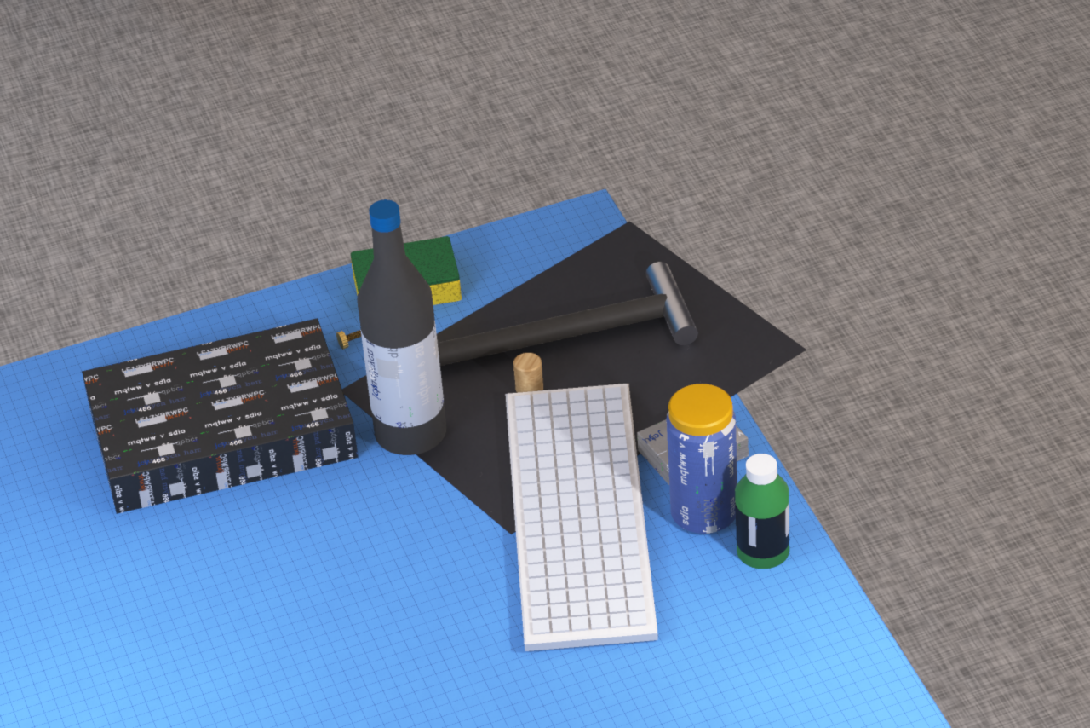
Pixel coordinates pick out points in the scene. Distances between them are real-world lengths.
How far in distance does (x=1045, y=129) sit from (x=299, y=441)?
183.7 cm

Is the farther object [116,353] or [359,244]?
[359,244]

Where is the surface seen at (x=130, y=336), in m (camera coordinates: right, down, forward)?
(-0.451, -0.030, 3.620)

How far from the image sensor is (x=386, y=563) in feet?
10.969

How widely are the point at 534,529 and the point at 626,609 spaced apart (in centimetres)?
14.4

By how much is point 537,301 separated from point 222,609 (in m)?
0.540

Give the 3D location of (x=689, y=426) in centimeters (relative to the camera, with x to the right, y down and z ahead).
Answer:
(14.1, 6.1, 324.7)

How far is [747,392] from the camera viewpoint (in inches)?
178.33

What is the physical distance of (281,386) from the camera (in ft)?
11.386

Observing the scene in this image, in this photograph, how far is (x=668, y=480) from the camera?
11.140ft

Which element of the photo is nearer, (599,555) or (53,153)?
(599,555)

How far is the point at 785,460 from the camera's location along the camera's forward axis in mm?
4428

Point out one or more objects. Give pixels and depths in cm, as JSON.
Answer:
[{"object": "bottle", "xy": [399, 343], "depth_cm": 335.0}, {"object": "box", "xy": [219, 415], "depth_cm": 344.3}]

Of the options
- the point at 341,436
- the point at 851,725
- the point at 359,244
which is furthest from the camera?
the point at 359,244

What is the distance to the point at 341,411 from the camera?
3.437 meters

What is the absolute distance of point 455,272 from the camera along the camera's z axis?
11.849ft

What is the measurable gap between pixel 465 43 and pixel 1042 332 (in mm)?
1082

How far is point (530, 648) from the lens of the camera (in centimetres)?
323.9
